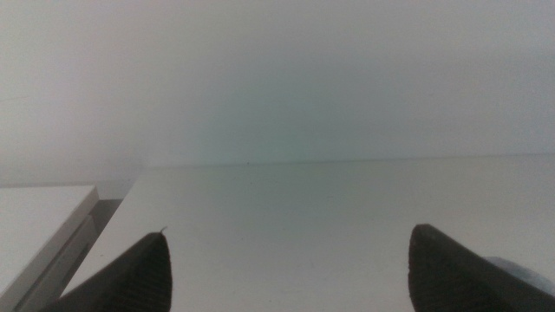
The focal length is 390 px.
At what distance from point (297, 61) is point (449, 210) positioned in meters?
0.304

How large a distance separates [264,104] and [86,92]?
0.276m

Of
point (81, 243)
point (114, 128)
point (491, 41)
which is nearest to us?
point (81, 243)

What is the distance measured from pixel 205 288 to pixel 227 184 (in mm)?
230

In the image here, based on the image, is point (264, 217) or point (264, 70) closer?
point (264, 217)

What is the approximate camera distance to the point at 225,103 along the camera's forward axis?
62.5 centimetres

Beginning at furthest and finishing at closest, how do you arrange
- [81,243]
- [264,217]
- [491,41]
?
1. [491,41]
2. [81,243]
3. [264,217]

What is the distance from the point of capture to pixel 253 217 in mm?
516

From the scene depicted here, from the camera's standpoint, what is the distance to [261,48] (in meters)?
0.591

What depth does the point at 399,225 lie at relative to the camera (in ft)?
1.594

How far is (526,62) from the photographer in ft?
1.990

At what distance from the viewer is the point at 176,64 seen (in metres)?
0.597

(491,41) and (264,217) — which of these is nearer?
(264,217)

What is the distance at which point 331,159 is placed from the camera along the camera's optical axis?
67.1cm

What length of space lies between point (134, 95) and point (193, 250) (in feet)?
0.953

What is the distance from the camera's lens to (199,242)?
0.470m

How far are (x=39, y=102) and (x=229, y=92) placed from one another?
0.298 m

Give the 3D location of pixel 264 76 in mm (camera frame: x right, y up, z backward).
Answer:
(-27, 126, -608)

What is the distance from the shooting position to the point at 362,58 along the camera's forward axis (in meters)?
0.600

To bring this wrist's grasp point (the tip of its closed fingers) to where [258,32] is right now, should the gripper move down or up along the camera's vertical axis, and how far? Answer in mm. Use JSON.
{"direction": "up", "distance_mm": 214}

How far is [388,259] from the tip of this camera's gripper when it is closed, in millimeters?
337

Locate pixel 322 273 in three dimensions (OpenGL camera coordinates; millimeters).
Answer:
(42, -120, -409)

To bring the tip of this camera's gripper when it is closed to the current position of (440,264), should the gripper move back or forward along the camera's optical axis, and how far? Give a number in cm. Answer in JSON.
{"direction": "back", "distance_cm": 2.1}

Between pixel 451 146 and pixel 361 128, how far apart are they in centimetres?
15.8

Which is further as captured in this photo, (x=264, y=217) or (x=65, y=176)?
(x=65, y=176)

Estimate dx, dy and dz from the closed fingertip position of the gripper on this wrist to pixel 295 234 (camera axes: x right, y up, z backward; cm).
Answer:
(1.3, -6.4, -35.8)

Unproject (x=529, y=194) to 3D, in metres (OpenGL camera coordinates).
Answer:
(0.341, -0.050, -0.542)
